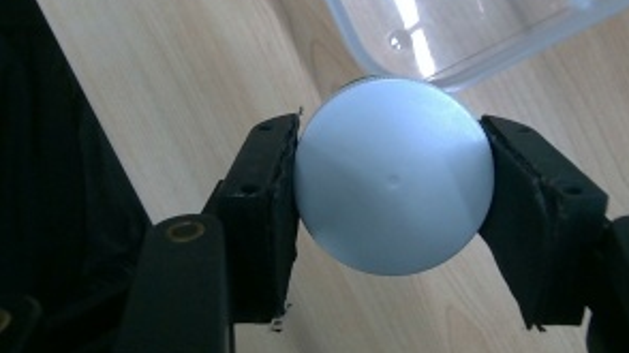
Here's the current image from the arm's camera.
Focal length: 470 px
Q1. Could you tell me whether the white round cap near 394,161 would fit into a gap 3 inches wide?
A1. Yes.

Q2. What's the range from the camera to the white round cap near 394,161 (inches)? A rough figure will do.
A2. 3

